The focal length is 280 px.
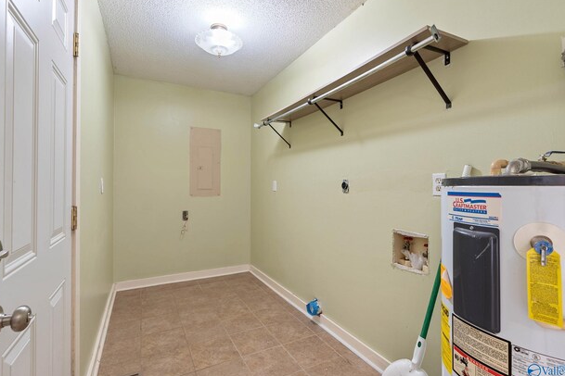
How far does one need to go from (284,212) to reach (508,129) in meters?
2.25

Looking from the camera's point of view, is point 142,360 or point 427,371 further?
point 142,360

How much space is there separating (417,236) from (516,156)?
658 mm

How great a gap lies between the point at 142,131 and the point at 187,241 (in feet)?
4.95

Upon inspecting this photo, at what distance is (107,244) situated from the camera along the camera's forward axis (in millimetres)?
2809

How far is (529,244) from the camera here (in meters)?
0.75

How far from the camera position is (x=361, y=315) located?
2.09 meters

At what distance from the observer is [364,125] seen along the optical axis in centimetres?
205

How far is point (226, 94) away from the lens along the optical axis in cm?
397

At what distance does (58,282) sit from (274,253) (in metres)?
2.42

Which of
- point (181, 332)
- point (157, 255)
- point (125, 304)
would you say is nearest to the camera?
point (181, 332)

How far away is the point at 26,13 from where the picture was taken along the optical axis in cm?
85

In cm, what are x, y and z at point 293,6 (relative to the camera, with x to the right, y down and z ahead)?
(8, -136, 210)

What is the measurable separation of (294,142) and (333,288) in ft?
4.90

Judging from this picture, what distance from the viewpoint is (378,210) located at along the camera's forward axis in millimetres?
1928

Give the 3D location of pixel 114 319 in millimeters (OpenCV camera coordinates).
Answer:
(-1568, 1227, 2653)

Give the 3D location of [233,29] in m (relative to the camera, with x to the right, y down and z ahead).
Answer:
(-0.42, -1.36, 2.39)

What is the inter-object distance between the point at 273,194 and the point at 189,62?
5.70ft

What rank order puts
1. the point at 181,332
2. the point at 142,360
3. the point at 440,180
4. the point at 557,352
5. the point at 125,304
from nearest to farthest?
1. the point at 557,352
2. the point at 440,180
3. the point at 142,360
4. the point at 181,332
5. the point at 125,304

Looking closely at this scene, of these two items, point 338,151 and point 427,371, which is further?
point 338,151

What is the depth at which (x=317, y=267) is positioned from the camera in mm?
2604

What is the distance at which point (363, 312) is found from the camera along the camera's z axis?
6.80 feet

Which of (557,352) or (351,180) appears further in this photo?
(351,180)
